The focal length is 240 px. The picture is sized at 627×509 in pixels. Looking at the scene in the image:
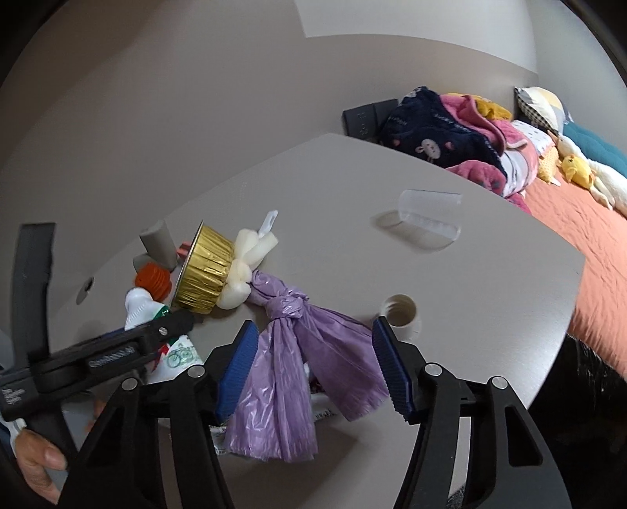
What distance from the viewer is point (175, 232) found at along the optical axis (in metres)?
0.320

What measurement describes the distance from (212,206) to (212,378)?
12.67 inches

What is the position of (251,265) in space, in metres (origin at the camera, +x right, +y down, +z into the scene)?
(-0.051, 0.001, 0.194)

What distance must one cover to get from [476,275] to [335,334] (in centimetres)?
12.5

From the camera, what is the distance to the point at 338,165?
333 mm

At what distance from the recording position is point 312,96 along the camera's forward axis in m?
0.381

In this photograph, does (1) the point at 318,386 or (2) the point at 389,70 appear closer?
(1) the point at 318,386

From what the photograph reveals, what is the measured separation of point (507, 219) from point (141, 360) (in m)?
0.329

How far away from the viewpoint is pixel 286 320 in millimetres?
157

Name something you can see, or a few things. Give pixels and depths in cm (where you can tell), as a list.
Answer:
- black bin bag (580,392)
- small white ring (400,313)
- clear plastic cup (431,215)
- knotted purple plastic bag (298,360): 13.2 cm

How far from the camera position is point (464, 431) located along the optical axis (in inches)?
3.76

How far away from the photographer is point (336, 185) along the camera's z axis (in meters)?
0.294

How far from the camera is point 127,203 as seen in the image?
313 mm

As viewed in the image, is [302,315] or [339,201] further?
[339,201]

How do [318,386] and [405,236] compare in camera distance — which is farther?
[405,236]

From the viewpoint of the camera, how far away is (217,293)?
16.7 cm

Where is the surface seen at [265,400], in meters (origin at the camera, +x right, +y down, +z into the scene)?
(-0.027, 0.076, 0.117)

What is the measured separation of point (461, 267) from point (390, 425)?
0.134 m
